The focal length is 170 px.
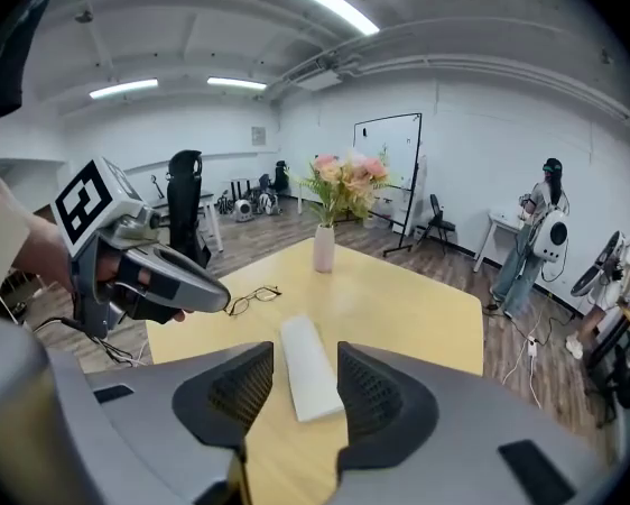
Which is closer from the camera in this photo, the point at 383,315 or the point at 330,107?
the point at 383,315

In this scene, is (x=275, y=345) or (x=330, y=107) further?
(x=330, y=107)

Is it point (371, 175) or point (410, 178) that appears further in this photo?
point (410, 178)

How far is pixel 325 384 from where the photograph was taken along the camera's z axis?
0.195 m

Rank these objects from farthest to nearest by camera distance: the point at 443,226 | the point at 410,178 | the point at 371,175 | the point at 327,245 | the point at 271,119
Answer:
the point at 271,119
the point at 443,226
the point at 410,178
the point at 327,245
the point at 371,175

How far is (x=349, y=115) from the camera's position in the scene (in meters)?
3.212

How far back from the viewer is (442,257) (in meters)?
2.270

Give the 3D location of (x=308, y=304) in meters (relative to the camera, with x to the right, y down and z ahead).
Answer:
(-0.013, 0.115, 0.364)

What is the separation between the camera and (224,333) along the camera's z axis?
0.283 metres

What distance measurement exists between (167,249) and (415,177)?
2341 millimetres

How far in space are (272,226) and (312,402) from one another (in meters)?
3.125

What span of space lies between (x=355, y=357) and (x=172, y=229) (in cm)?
124.1

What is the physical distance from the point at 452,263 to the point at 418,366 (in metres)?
2.862

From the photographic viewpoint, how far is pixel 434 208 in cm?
240.8

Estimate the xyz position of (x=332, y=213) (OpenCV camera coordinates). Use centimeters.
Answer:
(3.9, -8.6, 37.4)

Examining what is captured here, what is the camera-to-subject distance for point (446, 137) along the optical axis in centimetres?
213.1

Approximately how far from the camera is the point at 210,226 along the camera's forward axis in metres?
2.713

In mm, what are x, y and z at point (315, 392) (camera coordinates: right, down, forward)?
(3, 186, 187)

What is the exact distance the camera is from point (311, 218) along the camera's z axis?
354.2cm

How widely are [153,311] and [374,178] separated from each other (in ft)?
1.272

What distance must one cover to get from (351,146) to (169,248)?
4.157 metres

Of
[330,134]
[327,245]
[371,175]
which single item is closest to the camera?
[371,175]

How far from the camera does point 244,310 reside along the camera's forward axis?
0.341 meters
